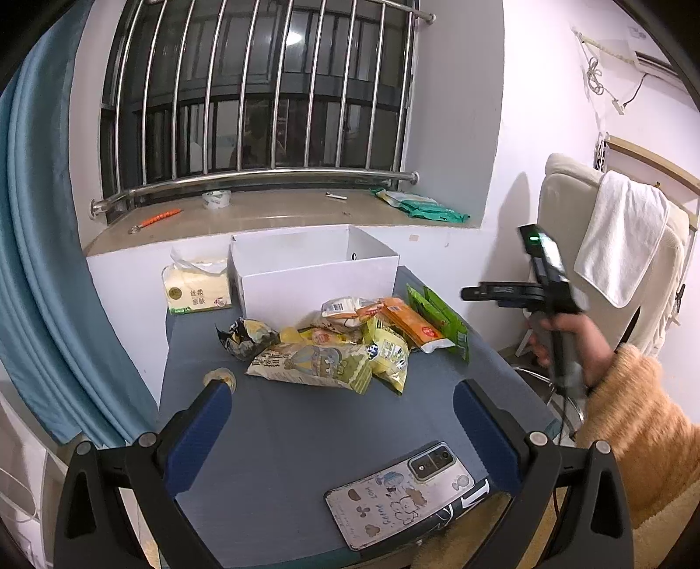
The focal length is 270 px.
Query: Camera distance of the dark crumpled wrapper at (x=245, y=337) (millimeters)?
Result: Somewhere near 356 mm.
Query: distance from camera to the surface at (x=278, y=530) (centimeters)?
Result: Depth: 19 cm.
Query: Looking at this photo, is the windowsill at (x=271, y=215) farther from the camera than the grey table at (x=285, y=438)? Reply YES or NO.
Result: YES
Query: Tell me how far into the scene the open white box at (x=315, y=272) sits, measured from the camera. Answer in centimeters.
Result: 42 cm or so.
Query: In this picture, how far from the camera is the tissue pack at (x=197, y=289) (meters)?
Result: I'd estimate 0.46 m.
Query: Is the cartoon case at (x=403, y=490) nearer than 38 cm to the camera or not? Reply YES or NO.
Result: YES
